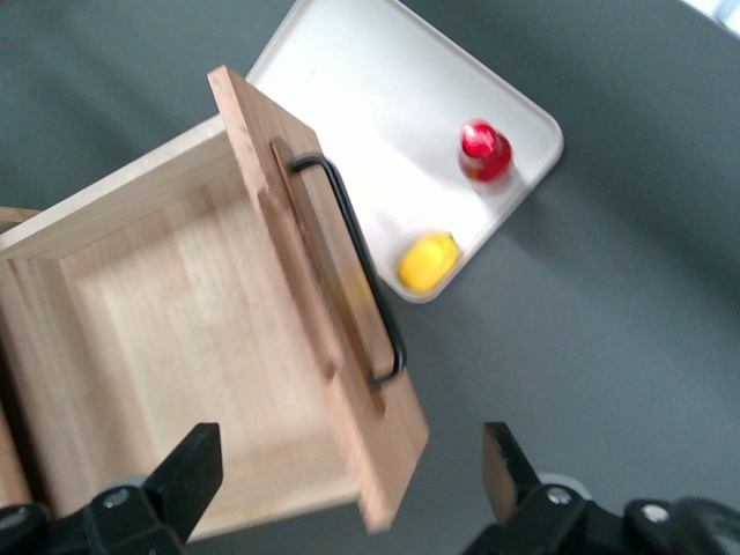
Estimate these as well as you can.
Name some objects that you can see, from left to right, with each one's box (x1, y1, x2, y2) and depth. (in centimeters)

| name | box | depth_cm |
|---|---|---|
| wooden drawer | [0, 68, 428, 536] | 41.1 |
| white tray | [247, 0, 563, 302] | 56.6 |
| yellow toy lemon | [398, 232, 459, 294] | 52.2 |

